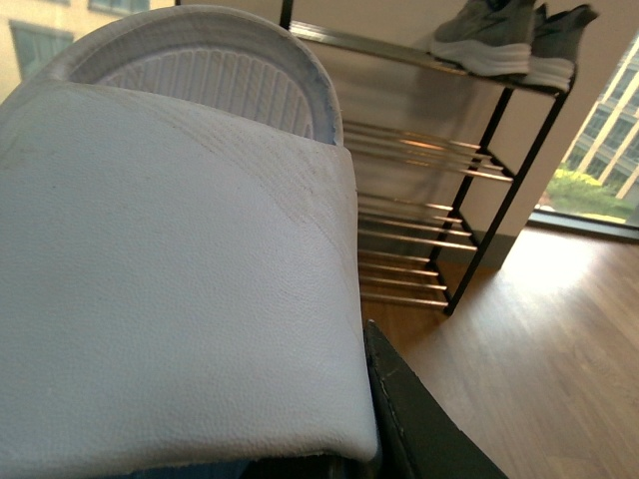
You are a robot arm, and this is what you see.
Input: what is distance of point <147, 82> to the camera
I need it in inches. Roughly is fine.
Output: 4 in.
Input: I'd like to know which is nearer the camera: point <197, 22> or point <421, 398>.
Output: Point <421, 398>.
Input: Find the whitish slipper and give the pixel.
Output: <171, 259>
